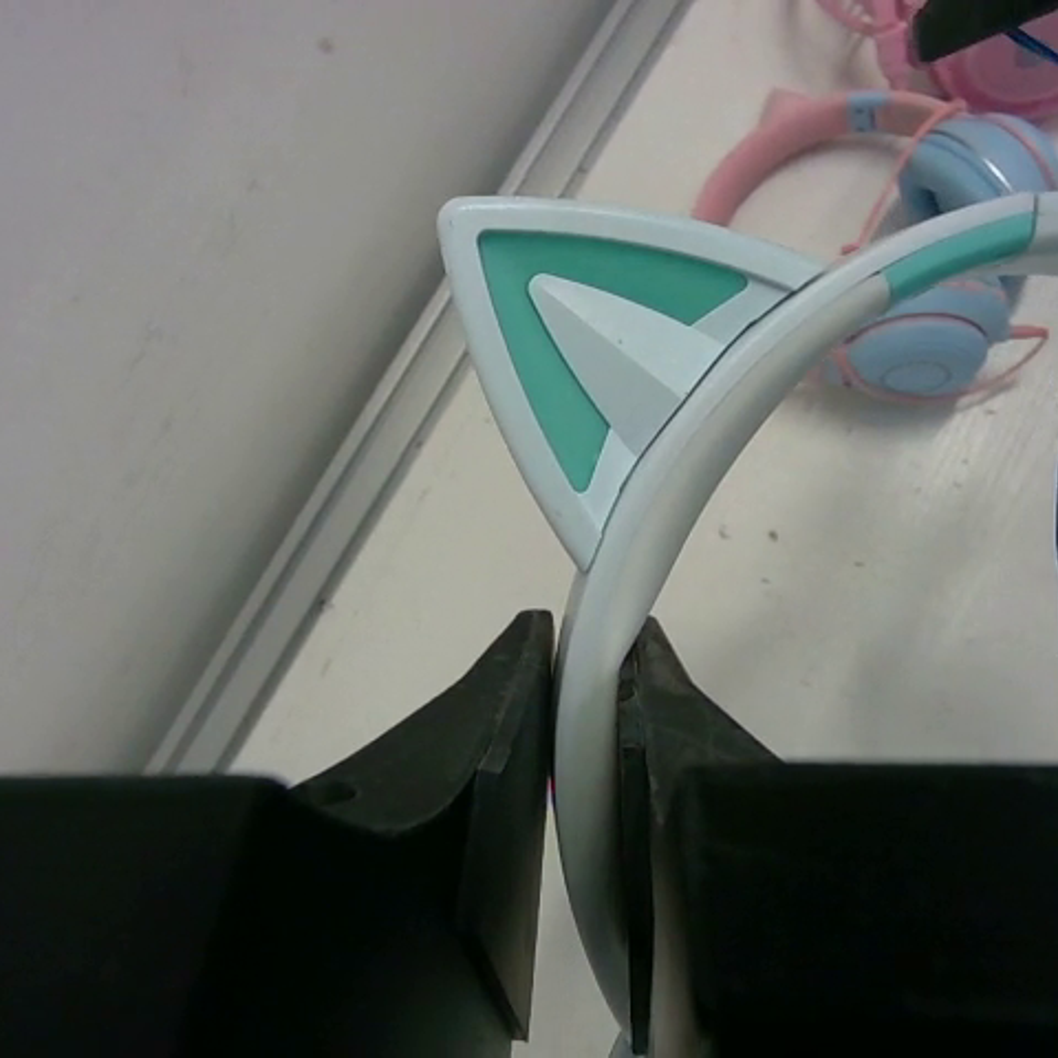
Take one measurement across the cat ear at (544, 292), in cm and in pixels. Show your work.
Real span ≈ 4.1 cm
Edge pixels: (443, 212), (682, 401)
Span in pixels = √((682 - 443)² + (401 - 212)²) = 305 px
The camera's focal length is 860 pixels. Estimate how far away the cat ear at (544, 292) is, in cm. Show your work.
Depth = focal length × real span / span in pixels = 860 × 4.1 / 305 = 11.6 cm
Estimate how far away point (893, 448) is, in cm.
45.9
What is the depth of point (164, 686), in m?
0.524
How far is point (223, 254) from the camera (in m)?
0.427
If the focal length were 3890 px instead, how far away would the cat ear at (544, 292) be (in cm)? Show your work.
Depth = focal length × real span / span in pixels = 3890 × 4.1 / 305 = 52.3 cm
